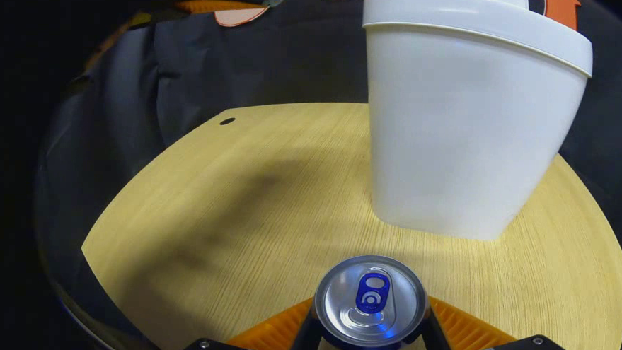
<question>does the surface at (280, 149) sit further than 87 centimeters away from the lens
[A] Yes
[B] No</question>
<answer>[B] No</answer>
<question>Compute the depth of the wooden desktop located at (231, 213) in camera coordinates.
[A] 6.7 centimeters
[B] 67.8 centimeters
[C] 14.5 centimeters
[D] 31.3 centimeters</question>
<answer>[D] 31.3 centimeters</answer>
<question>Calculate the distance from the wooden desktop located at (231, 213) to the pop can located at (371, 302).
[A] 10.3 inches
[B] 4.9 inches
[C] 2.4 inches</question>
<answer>[A] 10.3 inches</answer>
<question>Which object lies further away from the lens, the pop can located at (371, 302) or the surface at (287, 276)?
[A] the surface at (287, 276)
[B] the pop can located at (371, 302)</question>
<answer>[A] the surface at (287, 276)</answer>
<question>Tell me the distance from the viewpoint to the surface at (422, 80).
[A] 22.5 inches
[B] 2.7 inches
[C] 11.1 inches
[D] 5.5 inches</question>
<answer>[D] 5.5 inches</answer>
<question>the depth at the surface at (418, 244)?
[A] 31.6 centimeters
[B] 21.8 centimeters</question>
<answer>[B] 21.8 centimeters</answer>
